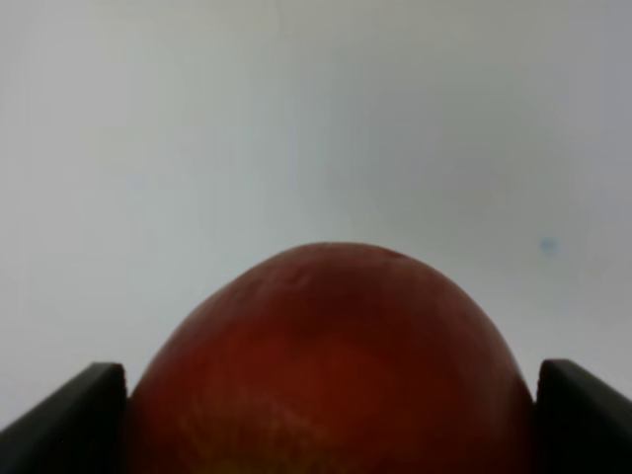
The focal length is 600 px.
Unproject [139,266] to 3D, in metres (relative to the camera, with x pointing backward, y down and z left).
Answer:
(-0.269, 0.012, 0.080)

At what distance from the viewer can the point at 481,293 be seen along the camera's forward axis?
249mm

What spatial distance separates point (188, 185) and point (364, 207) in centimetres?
7.6

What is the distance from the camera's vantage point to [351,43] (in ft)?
0.757

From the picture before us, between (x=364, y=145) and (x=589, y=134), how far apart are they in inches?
3.29

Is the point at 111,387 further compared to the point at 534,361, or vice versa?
the point at 534,361

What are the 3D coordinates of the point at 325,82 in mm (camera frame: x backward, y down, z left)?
(-236, -61, -3)

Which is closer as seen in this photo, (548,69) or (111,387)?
(111,387)

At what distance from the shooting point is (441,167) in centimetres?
23.8

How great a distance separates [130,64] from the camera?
24.6 centimetres

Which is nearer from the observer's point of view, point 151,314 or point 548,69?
point 548,69

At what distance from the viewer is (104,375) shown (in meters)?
0.103

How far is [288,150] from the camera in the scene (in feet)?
0.805

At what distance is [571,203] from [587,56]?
0.178 feet

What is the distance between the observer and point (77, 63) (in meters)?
0.249

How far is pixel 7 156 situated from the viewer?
265 millimetres
